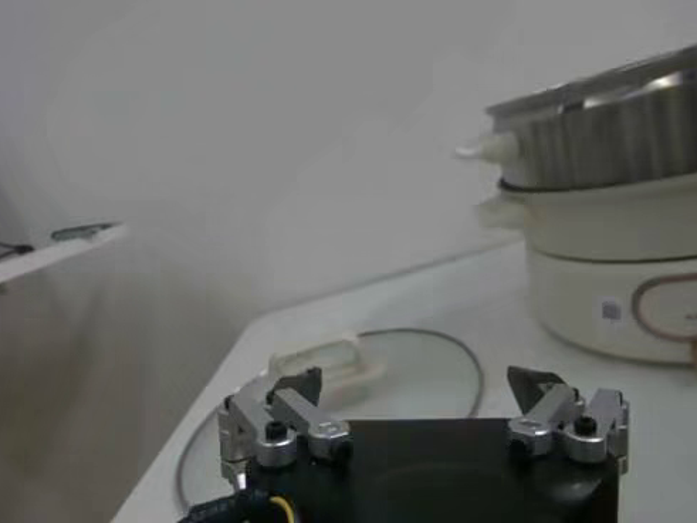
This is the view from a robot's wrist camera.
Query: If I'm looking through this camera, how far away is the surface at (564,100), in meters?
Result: roughly 0.311 meters
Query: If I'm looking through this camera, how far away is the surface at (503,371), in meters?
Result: roughly 0.403 meters
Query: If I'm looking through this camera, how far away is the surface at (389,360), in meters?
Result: roughly 0.492 meters
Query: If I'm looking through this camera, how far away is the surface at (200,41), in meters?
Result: roughly 0.717 meters
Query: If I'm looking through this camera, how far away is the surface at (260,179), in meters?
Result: roughly 0.761 meters
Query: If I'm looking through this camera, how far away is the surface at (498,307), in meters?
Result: roughly 0.529 meters
